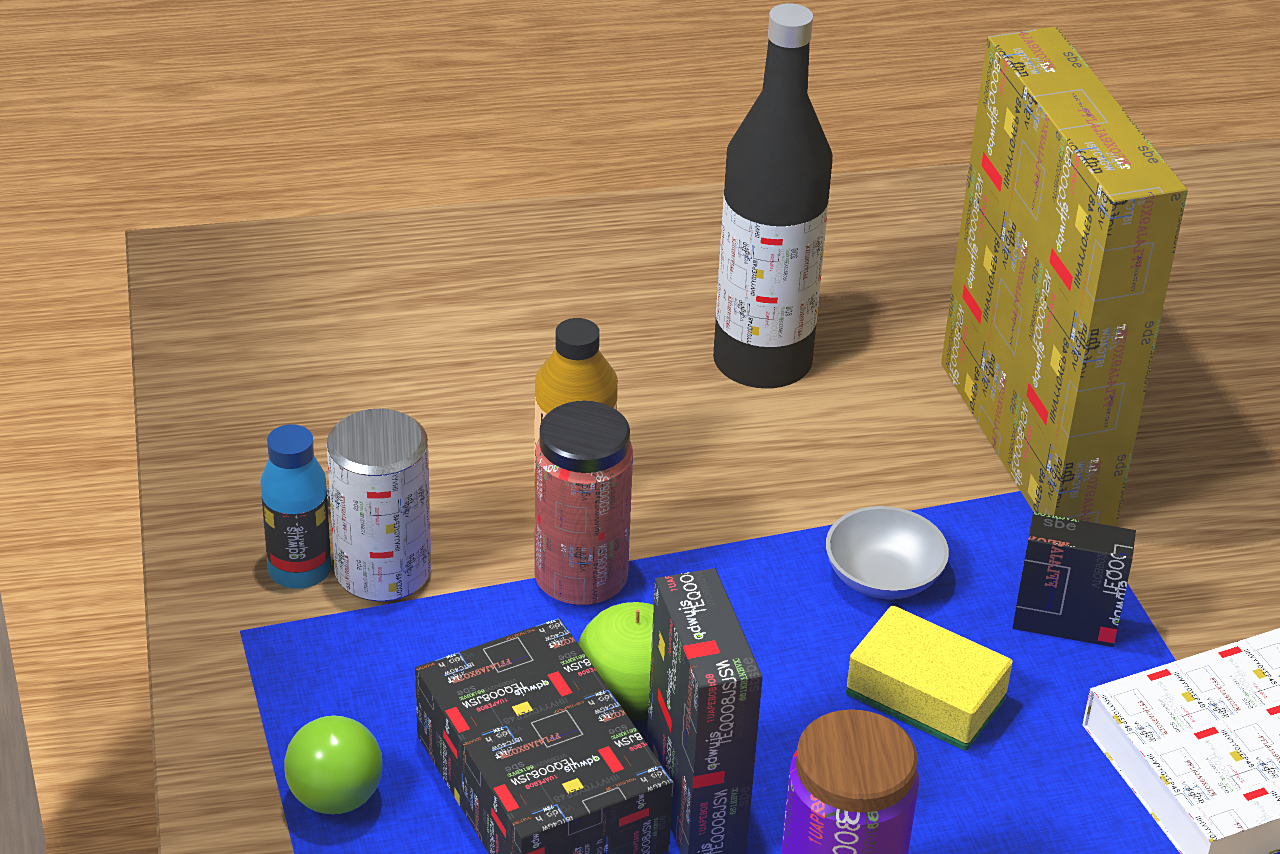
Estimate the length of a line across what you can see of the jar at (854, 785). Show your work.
Real span ≈ 7.2 cm
Edge pixels: (789, 778), (917, 792)
Span in pixels = √((917 - 789)² + (792 - 778)²) = 129 px
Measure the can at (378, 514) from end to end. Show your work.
Real span ≈ 13.2 cm
Edge pixels: (376, 408), (381, 600)
Span in pixels = √((381 - 376)² + (600 - 408)²) = 192 px
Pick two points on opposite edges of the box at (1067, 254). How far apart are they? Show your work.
Real span ≈ 31.4 cm
Edge pixels: (1031, 508), (1093, 72)
Span in pixels = √((1093 - 1031)² + (508 - 72)²) = 440 px
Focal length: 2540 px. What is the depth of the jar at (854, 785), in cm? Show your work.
Depth = focal length · real span / span in pixels = 2540 · 7.2 / 129 = 141.8 cm
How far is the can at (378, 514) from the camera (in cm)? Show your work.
Depth = focal length · real span / span in pixels = 2540 · 13.2 / 192 = 174.6 cm
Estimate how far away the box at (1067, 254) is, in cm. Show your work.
Depth = focal length · real span / span in pixels = 2540 · 31.4 / 440 = 181.3 cm
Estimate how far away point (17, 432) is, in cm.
295.7
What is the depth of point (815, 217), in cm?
181.8
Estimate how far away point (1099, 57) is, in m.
3.659
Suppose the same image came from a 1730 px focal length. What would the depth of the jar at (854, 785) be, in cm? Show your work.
Depth = focal length · real span / span in pixels = 1730 · 7.2 / 129 = 96.6 cm
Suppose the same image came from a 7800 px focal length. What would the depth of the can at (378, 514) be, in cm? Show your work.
Depth = focal length · real span / span in pixels = 7800 · 13.2 / 192 = 536.2 cm
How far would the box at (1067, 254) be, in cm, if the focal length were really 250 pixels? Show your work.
Depth = focal length · real span / span in pixels = 250 · 31.4 / 440 = 17.8 cm
